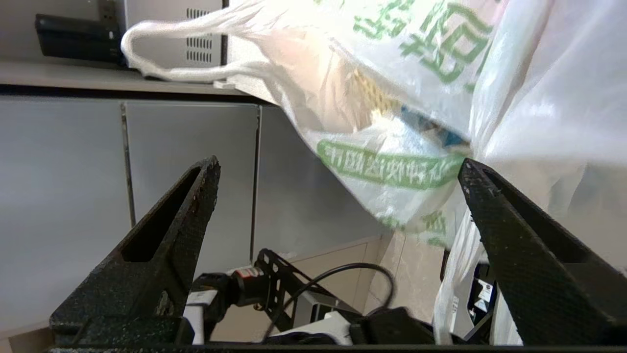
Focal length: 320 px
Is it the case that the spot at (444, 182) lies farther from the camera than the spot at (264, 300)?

No

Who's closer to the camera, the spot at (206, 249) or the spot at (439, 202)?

Pretty sure it's the spot at (439, 202).

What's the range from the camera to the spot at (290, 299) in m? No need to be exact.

0.70 m, roughly.

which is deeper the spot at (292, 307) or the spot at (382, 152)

It would be the spot at (292, 307).

